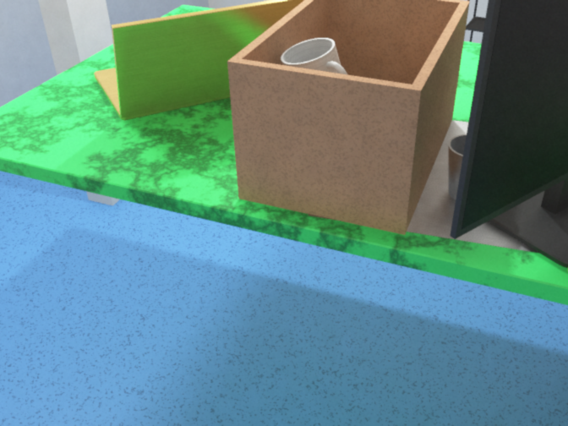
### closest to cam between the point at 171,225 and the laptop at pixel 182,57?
the laptop at pixel 182,57

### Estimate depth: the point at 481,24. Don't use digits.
eight feet

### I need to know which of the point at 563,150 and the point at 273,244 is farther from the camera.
the point at 273,244

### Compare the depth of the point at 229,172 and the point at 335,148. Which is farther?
the point at 229,172

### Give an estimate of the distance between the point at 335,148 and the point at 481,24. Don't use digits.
six feet

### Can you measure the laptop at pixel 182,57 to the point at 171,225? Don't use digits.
four feet

